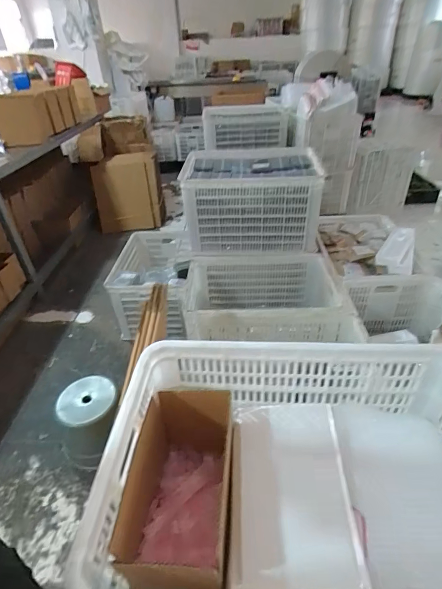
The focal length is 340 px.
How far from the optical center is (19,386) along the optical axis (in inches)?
60.84

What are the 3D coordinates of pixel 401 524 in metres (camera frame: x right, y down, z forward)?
(0.289, 0.369, 0.543)

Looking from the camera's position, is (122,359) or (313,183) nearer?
(313,183)

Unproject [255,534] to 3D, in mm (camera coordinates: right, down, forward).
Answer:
(55, 380, 537)

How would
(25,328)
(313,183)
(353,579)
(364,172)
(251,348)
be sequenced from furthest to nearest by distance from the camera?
(364,172), (25,328), (313,183), (251,348), (353,579)

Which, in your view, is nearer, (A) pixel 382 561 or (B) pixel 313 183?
(A) pixel 382 561

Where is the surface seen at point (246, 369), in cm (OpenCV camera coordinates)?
(5.2, 15.3, 69.5)

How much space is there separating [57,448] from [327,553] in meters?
1.114

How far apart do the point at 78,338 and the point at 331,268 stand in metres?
1.305

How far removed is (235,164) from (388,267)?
29.83 inches

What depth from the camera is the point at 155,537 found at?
570 mm

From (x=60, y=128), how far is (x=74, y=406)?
1.833 m

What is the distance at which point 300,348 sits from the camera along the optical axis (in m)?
0.661

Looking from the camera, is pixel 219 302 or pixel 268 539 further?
pixel 219 302

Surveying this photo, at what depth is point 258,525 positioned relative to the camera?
0.546 metres

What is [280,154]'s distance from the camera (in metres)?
1.476

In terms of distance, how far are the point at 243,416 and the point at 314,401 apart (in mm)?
158

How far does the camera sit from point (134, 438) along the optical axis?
58.2cm

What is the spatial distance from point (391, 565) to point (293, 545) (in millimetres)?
145

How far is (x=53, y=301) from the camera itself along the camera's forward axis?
1.991m

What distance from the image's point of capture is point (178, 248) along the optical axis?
6.570ft

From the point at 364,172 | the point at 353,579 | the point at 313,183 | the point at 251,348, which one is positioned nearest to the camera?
the point at 353,579

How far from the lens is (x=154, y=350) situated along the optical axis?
677 mm
